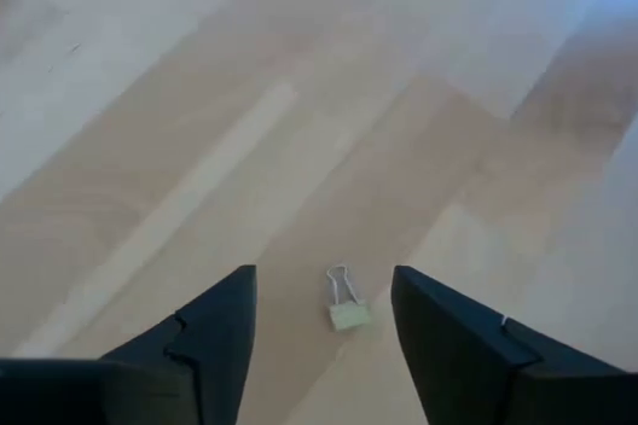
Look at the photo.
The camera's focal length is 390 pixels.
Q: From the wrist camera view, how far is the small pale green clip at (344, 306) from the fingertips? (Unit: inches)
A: 2.1 in
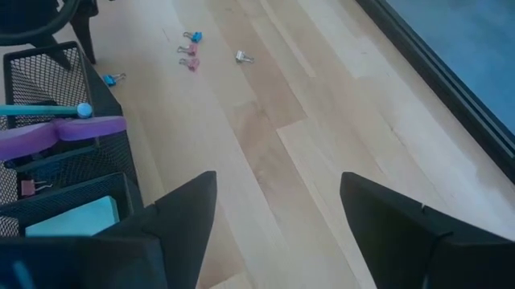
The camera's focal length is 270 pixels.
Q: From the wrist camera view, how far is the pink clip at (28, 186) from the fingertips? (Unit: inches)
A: 10.6 in
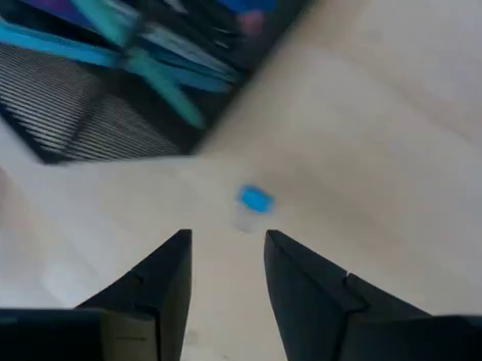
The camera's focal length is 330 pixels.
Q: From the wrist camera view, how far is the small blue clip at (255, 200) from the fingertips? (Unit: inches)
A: 2.4 in
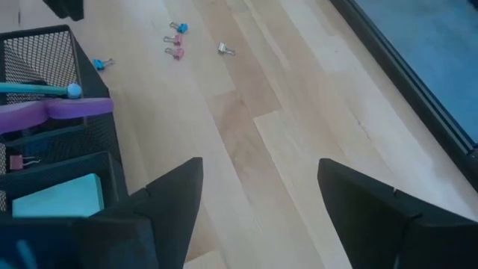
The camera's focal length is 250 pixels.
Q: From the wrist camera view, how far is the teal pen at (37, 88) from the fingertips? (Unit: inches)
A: 7.9 in
